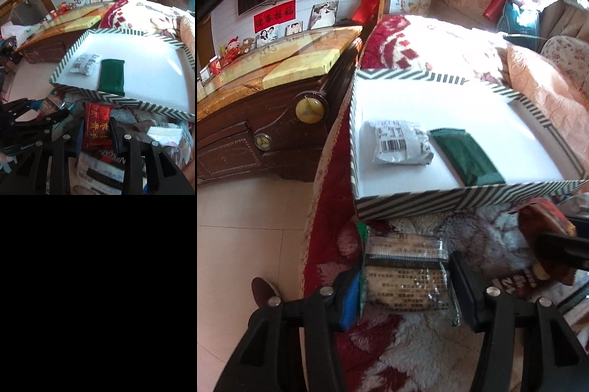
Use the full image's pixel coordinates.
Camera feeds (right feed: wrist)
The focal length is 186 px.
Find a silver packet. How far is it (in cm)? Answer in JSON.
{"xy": [401, 146], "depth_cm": 15.7}
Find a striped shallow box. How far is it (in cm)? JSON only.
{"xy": [411, 204], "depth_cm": 12.8}
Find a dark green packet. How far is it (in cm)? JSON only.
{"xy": [467, 158], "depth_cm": 17.8}
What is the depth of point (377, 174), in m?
0.160
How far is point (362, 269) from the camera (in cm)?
9.3
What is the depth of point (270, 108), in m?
0.326
